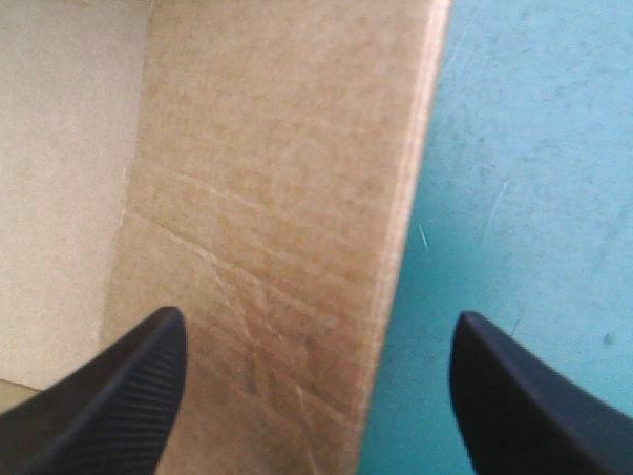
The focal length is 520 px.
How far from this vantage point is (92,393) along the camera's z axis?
0.083 metres

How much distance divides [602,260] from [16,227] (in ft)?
0.786

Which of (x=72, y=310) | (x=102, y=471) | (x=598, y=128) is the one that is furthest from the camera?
(x=72, y=310)

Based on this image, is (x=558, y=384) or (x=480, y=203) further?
(x=480, y=203)

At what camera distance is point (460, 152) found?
0.196m

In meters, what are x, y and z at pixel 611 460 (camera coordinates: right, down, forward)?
(0.037, 0.028, 0.068)

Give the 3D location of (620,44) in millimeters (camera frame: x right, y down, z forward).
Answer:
(107, -68, 182)

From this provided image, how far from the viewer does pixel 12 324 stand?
0.237 m

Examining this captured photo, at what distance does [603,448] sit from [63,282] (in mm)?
218

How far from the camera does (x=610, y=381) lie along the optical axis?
197mm

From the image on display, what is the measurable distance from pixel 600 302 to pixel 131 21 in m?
0.212

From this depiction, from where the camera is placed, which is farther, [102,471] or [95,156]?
[95,156]

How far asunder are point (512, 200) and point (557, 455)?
5.22 inches

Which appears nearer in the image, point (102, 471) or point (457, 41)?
point (102, 471)

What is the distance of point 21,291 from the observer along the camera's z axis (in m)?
0.234

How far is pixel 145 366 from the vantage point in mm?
98

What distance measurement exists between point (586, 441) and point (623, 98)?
0.502ft

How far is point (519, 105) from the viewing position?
7.48 inches

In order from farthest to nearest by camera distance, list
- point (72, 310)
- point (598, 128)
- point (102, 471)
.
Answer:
point (72, 310), point (598, 128), point (102, 471)

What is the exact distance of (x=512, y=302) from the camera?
200 mm

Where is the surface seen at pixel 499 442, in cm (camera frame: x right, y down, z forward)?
(3.3, 3.7, 9.8)

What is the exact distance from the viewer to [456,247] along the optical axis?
20.1 centimetres

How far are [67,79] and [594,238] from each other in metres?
0.218
